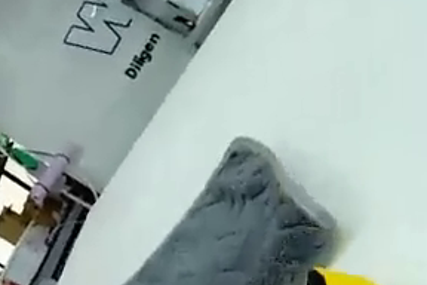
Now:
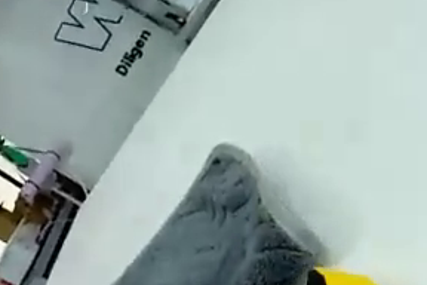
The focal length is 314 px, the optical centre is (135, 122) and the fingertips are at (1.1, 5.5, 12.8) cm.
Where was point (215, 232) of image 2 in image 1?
[235, 219]
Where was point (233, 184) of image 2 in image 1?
[251, 174]
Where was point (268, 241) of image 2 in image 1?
[289, 219]
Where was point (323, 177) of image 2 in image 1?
[337, 164]
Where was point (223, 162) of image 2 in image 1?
[240, 155]
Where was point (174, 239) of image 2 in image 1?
[193, 230]
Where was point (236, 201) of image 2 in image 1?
[255, 189]
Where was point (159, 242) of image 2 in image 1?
[178, 234]
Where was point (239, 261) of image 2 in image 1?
[261, 242]
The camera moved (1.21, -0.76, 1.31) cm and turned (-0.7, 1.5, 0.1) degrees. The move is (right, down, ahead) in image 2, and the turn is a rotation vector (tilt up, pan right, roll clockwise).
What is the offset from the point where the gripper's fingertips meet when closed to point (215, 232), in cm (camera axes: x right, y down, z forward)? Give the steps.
In image 1: (235, 219)
Lens distortion: noticeable, but triangulation still works here
With the camera's turn undone = (235, 219) rotated by (0.7, -1.5, -0.1) degrees = (226, 214)
Parallax in y = 214 - 232 = -18 px
Pixels from centre = 214 - 122 = 92 px
Depth = (focal length * move down - pixels from centre * move ahead) / parallax = (314 * (-0.76) - 92 * 1.31) / (-18) = (-238.64 - 120.52) / (-18) = -359.16 / (-18) = 20.0 cm
Right of the camera: about 5.5 cm
Down from the camera: about 7.4 cm
Offset = (right, down, depth) - fingertips = (5.5, 7.4, 20.0) - (1.1, 5.5, 12.8) = (4.4, 1.9, 7.2) cm
Between the fingers? no
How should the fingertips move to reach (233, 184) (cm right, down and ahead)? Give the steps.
In image 1: (251, 174)
Lens distortion: small
With the camera's turn undone = (251, 174) rotated by (0.7, -1.5, -0.1) degrees = (242, 169)
Parallax in y = 169 - 184 = -15 px
Pixels from centre = 169 - 122 = 47 px
Depth = (focal length * move down - pixels from centre * move ahead) / parallax = (314 * (-0.76) - 47 * 1.31) / (-15) = (-238.64 - 61.57) / (-15) = -300.21 / (-15) = 20.0 cm
Right of the camera: about 6.6 cm
Down from the camera: about 4.2 cm
Offset = (right, down, depth) - fingertips = (6.6, 4.2, 20.0) - (1.1, 5.5, 12.8) = (5.5, -1.3, 7.2) cm
Between the fingers? no
